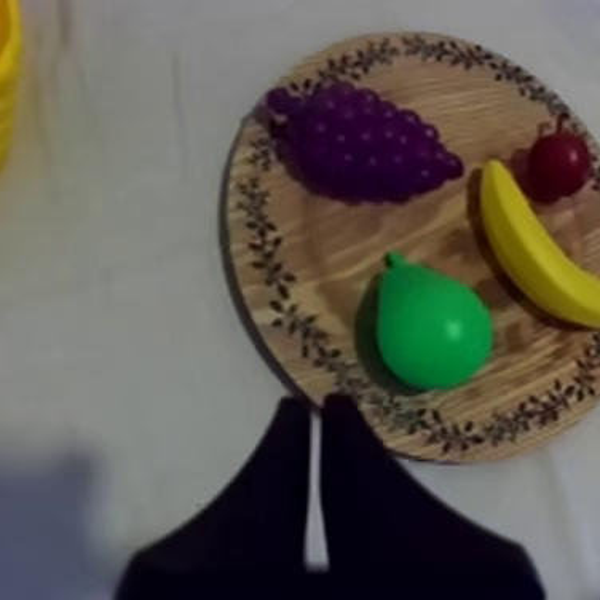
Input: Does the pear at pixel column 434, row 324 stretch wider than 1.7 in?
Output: yes
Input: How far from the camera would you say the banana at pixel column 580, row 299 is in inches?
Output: 16.5
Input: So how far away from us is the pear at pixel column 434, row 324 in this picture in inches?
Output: 14.5
